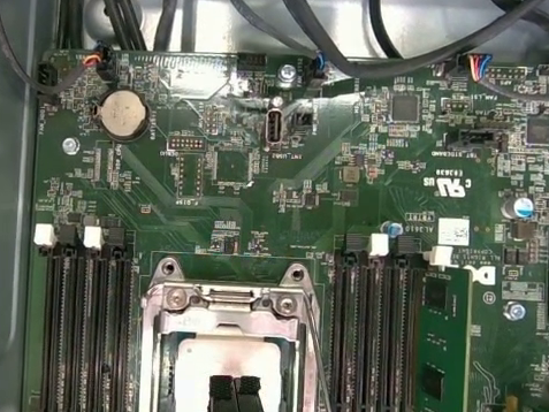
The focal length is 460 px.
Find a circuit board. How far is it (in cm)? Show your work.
Position in the image: (257, 168)
Opposite edges: (32, 261), (548, 262)
Size in pixels = √((548 - 32)² + (262 - 261)²) = 516 px
True size ≈ 22.3 cm
Distance from the camera = focal length × true size / size in pixels = 460 × 22.3 / 516 = 19.9 cm
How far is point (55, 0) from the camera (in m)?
0.219
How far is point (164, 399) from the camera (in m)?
0.195
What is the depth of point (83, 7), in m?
0.222
